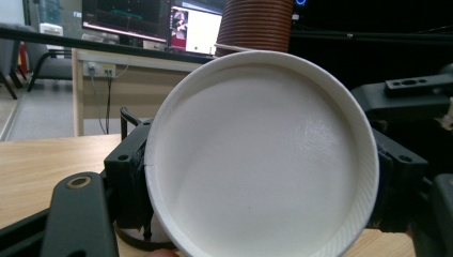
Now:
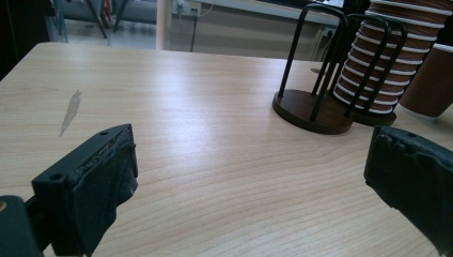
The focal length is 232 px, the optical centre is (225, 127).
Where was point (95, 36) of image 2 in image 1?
[2, 98]
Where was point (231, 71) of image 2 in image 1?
[90, 161]
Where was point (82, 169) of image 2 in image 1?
on the gripper
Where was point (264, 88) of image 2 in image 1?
hidden
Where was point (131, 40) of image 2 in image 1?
[53, 99]
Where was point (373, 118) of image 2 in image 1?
hidden
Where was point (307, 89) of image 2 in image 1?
hidden
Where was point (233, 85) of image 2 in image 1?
hidden
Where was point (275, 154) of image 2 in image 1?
out of view
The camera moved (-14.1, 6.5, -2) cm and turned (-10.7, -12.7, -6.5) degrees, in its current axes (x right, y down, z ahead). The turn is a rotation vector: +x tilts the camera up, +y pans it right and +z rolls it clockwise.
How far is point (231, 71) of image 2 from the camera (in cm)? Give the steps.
In image 1: (90, 161)
Lens distortion: small
Without the rotation = (90, 161) rotated by (10.7, 12.7, 6.5) degrees = (152, 105)
Parallax in x = 152 - 231 = -79 px
Pixels from centre = 152 - 225 = -73 px
Depth = (focal length * move right - pixels from centre * move ahead) / parallax = (232 * (-14.1) - (-73) * (-2)) / (-79) = (-3271.2 - 146) / (-79) = -3417.2 / (-79) = 43.3 cm
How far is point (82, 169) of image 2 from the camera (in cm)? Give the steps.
In image 1: it moves with the camera, so can't triangulate
Depth ≈ 5.9 cm
